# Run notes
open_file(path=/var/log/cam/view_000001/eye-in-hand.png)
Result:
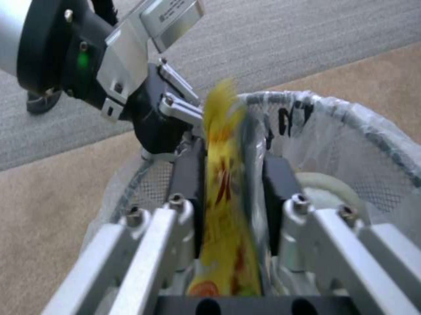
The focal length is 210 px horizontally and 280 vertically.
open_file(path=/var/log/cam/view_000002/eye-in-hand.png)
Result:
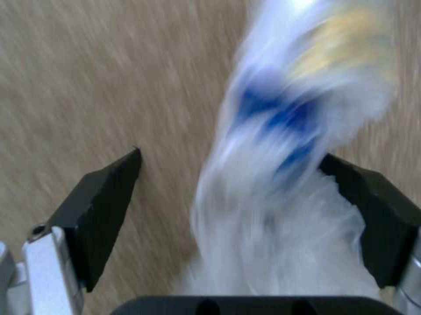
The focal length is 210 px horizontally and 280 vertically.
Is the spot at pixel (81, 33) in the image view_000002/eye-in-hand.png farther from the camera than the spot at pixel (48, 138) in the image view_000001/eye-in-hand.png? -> Nope
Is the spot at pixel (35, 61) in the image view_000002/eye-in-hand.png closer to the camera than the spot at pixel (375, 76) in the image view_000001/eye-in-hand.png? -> Yep
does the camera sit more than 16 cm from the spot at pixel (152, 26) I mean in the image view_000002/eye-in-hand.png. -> Nope
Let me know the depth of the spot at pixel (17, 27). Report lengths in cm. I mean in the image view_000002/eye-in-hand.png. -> 10.1 cm
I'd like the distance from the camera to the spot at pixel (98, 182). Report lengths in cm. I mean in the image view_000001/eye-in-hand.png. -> 61.2 cm
